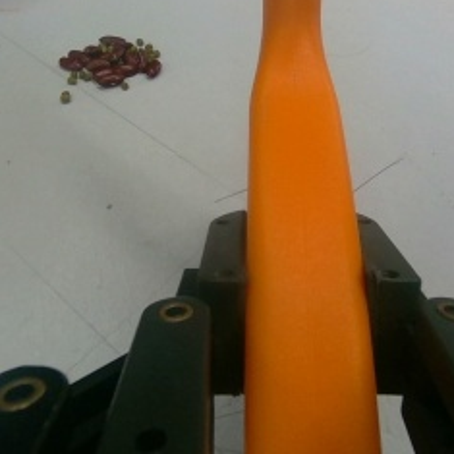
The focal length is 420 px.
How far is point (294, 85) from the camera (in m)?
0.12
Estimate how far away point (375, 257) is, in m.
0.09
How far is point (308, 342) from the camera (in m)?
0.07
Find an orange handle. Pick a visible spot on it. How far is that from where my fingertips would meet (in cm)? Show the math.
Where the fingertips would meet: at (285, 246), depth ~ 11.2 cm
Orange handle: at (312, 414), depth ~ 6.8 cm
Ahead = object depth - fingertip depth = 6.8 - 11.2 = -4.4 cm
Right of the fingertips ~ 0.1 cm
Down from the fingertips ~ 2.5 cm
Straight-line distance = sqrt(ahead**2 + right**2 + down**2) = sqrt((-4.4)**2 + 0.1**2 + 2.5**2) = 5.1 cm
